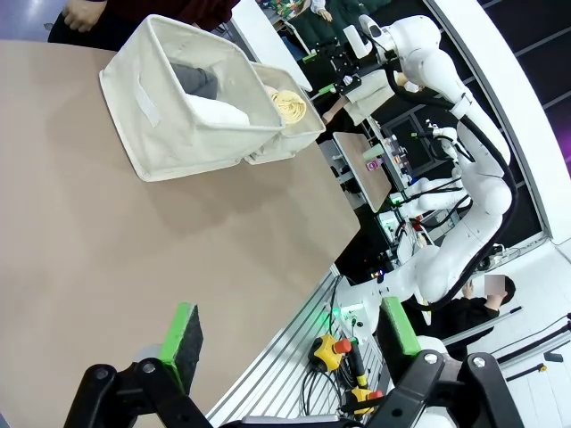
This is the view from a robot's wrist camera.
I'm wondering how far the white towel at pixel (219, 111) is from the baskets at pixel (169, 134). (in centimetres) Roughly 16.4 cm
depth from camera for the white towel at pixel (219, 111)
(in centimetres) Roughly 54.4 cm
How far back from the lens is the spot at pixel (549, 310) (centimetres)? Roughly 243.7 cm
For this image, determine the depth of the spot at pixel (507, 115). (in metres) Roughly 3.290 m
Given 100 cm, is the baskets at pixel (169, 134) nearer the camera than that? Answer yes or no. Yes
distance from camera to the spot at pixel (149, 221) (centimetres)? Roughly 41.6 cm
